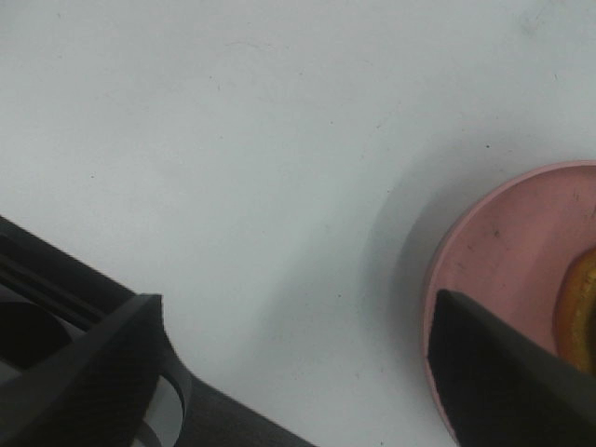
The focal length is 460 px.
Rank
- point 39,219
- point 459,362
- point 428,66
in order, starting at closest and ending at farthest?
point 459,362
point 39,219
point 428,66

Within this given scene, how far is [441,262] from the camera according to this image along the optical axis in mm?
282

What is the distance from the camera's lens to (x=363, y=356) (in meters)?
0.29

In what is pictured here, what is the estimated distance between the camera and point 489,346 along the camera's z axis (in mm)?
91

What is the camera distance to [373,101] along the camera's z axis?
29.6cm

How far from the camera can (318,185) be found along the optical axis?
0.29m

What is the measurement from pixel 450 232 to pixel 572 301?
7.9 centimetres

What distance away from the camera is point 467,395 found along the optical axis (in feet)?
0.33

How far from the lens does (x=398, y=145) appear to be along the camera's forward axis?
0.972 ft

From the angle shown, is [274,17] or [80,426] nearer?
[80,426]

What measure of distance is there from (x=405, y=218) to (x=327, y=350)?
0.312 ft

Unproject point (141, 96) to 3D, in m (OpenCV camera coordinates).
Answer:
(-0.094, -0.066, 0.280)

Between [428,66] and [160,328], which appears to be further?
[428,66]

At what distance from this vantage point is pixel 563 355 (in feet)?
0.92

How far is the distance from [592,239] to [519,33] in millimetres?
142

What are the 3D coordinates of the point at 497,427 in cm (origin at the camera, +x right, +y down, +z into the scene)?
(3.8, 4.2, 8.8)

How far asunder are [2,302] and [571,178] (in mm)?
345

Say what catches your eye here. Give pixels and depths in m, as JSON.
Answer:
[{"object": "burger", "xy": [578, 308], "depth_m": 0.271}, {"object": "worktop", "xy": [234, 141], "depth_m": 0.285}, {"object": "pink plate", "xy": [493, 252], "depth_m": 0.294}]
